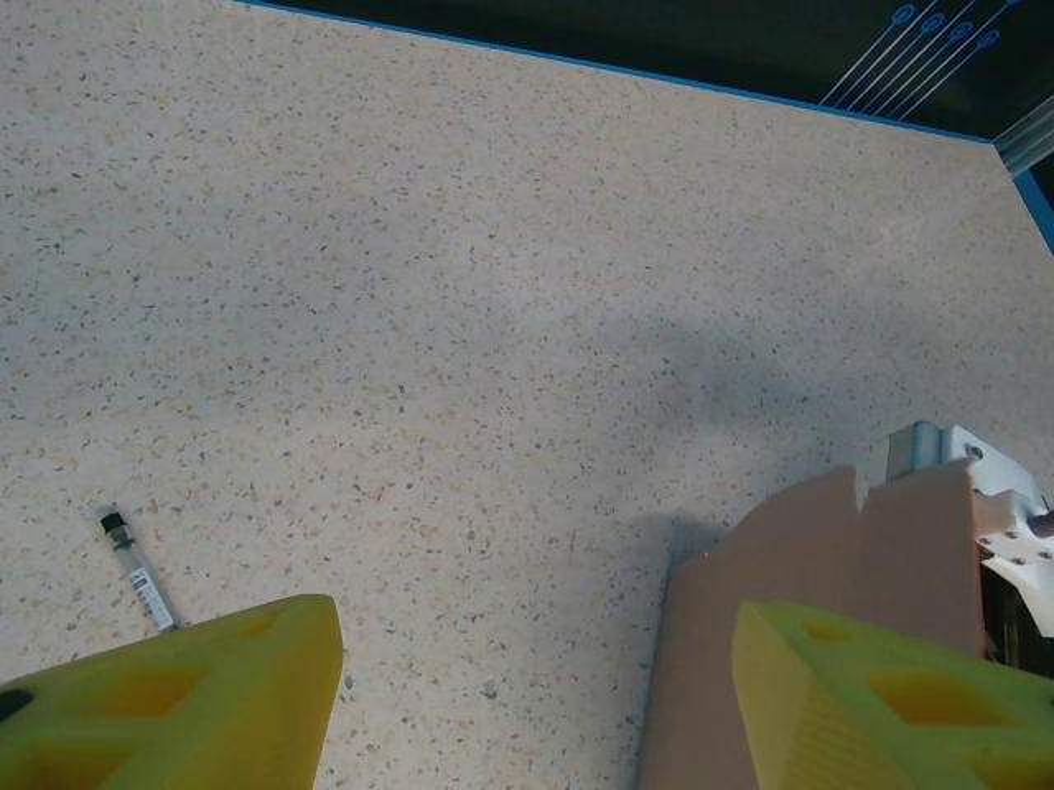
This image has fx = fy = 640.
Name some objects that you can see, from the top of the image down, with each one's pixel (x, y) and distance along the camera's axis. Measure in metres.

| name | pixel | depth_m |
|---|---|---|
| brown cardboard box | [906, 562] | 0.205 |
| small vial with black cap | [142, 578] | 0.256 |

